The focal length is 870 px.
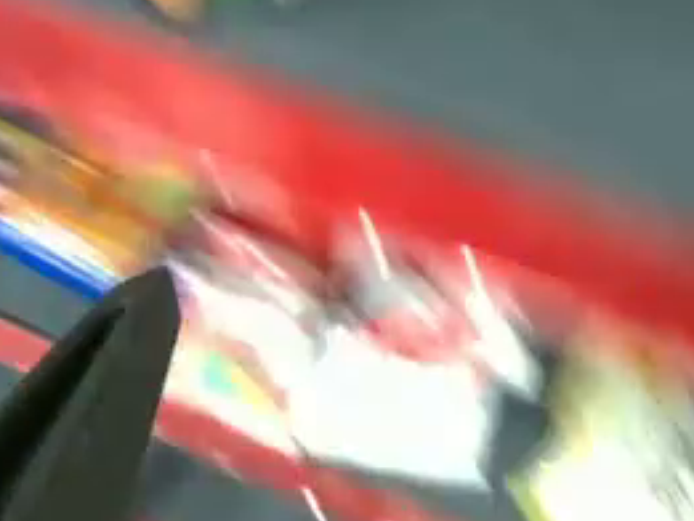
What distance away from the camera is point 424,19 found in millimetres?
291

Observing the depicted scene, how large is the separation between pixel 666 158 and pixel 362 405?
42.9 cm

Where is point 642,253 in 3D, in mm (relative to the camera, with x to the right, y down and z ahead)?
(84, -2, 241)

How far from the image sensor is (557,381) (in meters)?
0.657

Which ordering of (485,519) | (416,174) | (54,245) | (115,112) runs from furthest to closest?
(54,245) > (485,519) > (115,112) > (416,174)

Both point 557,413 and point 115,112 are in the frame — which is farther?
point 557,413

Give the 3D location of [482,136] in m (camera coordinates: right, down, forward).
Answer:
(0.041, -0.037, 0.262)

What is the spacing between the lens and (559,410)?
2.112ft

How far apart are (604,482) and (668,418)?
0.069 meters

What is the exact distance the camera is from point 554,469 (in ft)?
1.997

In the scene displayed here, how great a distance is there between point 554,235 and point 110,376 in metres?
0.171

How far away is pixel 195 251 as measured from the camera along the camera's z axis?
71.5 centimetres

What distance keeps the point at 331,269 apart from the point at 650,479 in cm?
28.5

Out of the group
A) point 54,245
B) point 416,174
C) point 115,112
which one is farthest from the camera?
point 54,245

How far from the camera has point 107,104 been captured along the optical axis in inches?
12.34

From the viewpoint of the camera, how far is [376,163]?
0.267 m

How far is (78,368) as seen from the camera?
0.106m

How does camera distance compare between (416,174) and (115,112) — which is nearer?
(416,174)

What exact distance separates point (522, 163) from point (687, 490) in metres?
0.431

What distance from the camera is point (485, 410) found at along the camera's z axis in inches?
25.63

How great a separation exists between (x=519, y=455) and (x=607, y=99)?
41.7 cm

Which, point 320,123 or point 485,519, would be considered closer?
point 320,123

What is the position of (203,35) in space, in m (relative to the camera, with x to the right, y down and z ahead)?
(-0.044, -0.071, 0.291)
